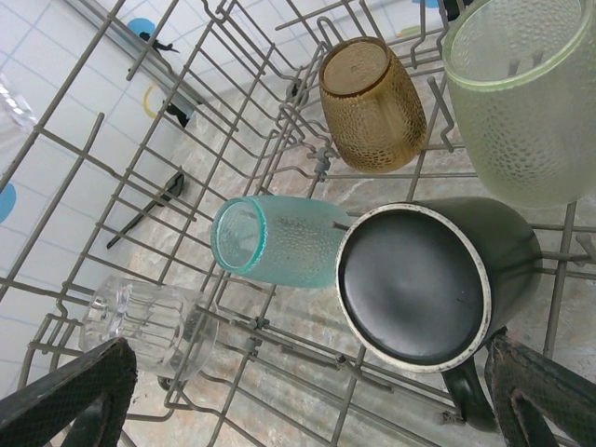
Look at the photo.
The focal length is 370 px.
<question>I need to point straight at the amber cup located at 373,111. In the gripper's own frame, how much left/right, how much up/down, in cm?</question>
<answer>4.2 cm right, then 3.5 cm up</answer>
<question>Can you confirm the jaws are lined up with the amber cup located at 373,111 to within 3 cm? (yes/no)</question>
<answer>no</answer>
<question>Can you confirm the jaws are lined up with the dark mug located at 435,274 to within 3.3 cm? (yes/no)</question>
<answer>no</answer>
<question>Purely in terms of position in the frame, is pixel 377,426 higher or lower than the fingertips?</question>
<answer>lower</answer>
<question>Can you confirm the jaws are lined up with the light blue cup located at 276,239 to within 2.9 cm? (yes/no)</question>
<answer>no</answer>
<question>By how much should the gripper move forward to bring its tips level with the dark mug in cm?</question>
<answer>roughly 6.9 cm</answer>
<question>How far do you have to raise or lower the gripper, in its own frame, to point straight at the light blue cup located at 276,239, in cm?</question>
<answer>4.3 cm down</answer>
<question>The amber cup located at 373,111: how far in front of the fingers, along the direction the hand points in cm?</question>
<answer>roughly 17.3 cm</answer>
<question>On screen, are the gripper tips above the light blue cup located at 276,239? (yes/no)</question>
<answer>no</answer>
